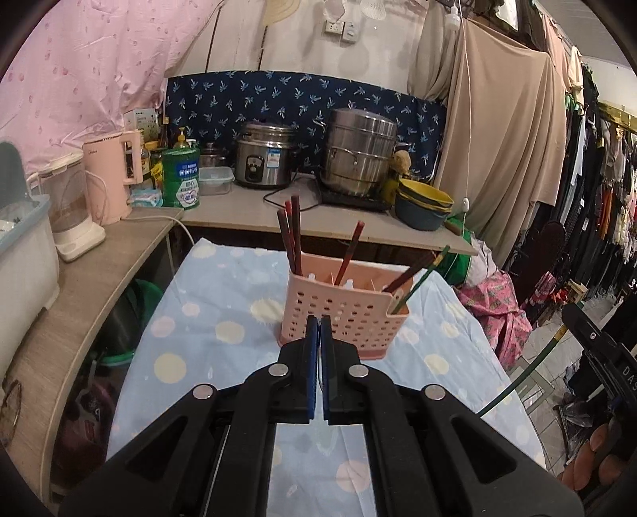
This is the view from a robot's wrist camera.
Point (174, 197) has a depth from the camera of 25.0 inches.
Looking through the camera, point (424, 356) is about 15.7 inches away.
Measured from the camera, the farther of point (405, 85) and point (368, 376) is point (405, 85).
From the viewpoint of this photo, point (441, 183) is 44.8 inches away.
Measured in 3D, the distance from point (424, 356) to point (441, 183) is 40.8 inches.
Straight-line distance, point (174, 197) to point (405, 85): 50.3 inches.
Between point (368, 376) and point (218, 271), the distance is 18.7 inches.
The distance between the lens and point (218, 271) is 19.3 inches.
